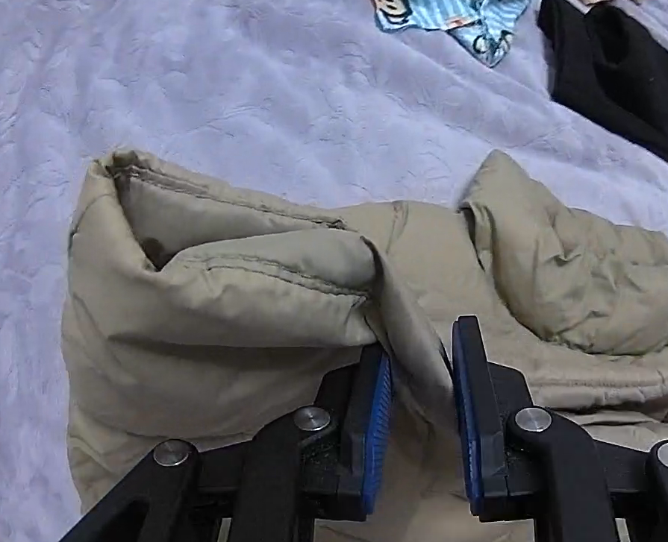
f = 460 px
> What's the distance from my viewpoint to the spot at [492, 246] in cm? Round it.
33
> Estimate the distance that separates the spot at [109, 268] and the spot at [492, 246]. Answer in cm. Round it.
30
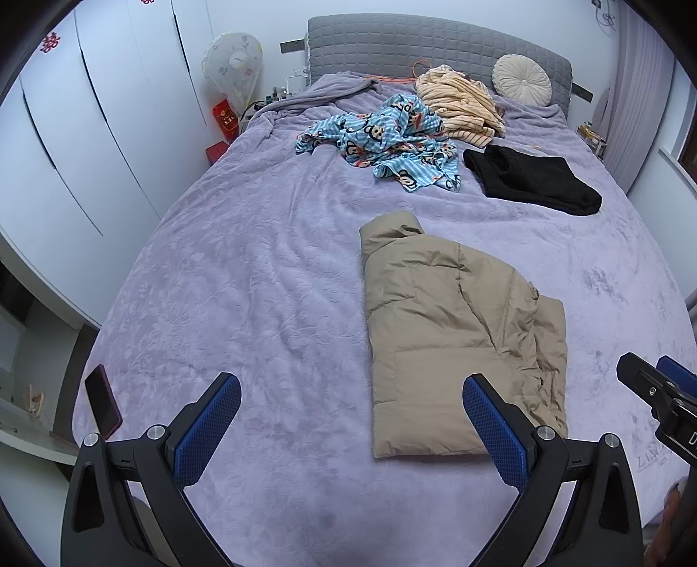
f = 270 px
> What's the distance from my viewpoint to the spot at [420, 334] in cm? Round it.
31
> Estimate the distance that separates the spot at [478, 171] and the spot at [420, 334]. Answer in cm. Round it.
57
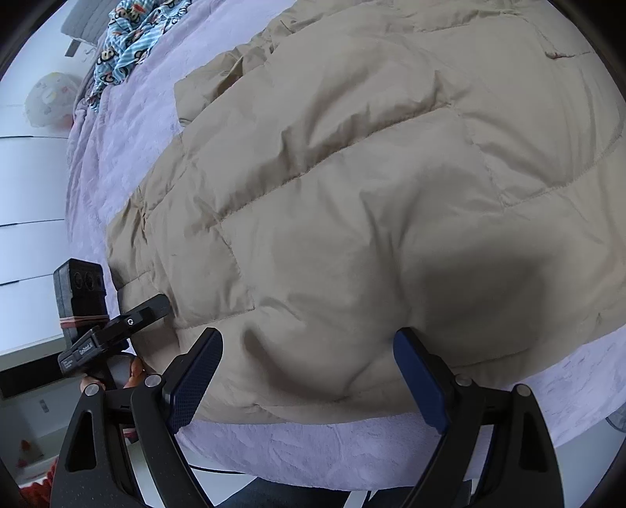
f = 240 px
> What's the distance from my viewpoint to the spot at [190, 330] in cm? Round it.
18
> Estimate the distance that separates the spot at [363, 260] and the spot at [355, 186]. Answer in cm. Round it.
3
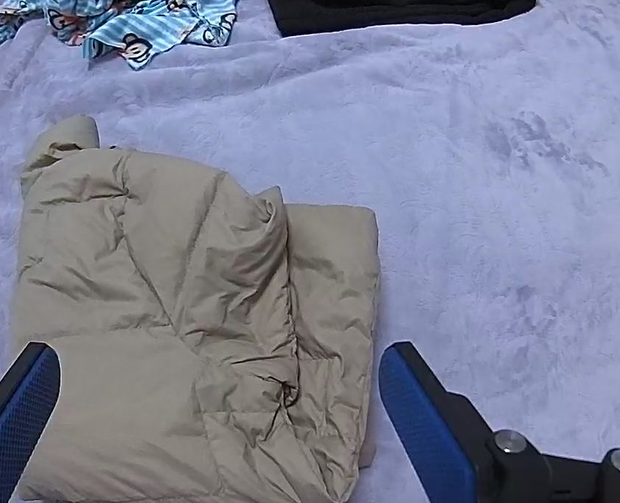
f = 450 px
> What's the distance from my viewpoint to the spot at [242, 269] in cm? Round it.
31
> Estimate the distance that separates the spot at [552, 200] and the spot at [580, 356]. Answer in cm. Round it.
18
